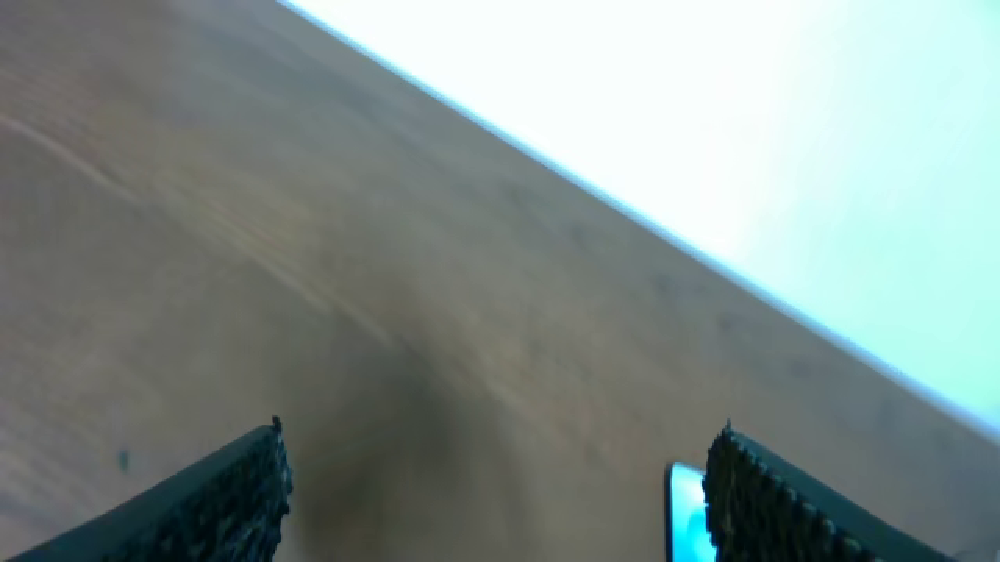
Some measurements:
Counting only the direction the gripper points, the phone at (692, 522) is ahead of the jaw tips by 0.202 metres.
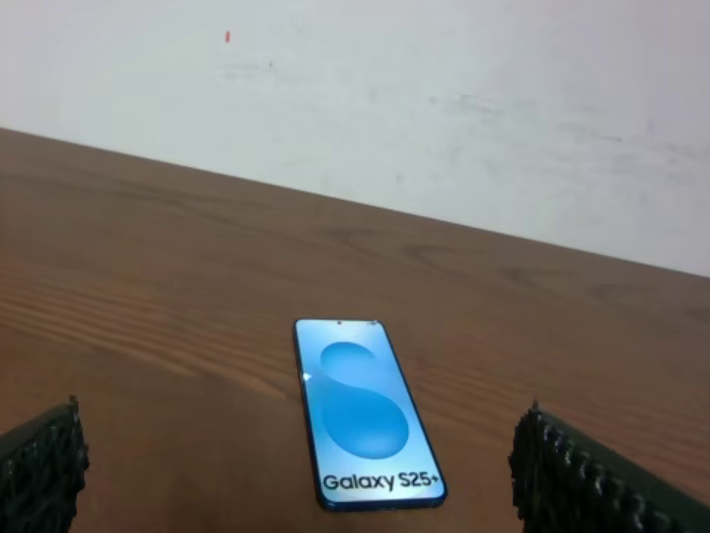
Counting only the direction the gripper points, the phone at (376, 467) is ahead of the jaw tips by 0.127 metres.
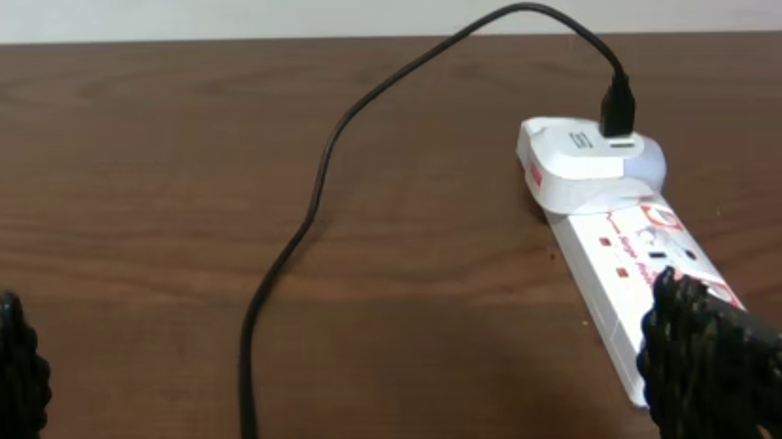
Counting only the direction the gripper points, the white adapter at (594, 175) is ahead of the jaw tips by 0.214 metres.
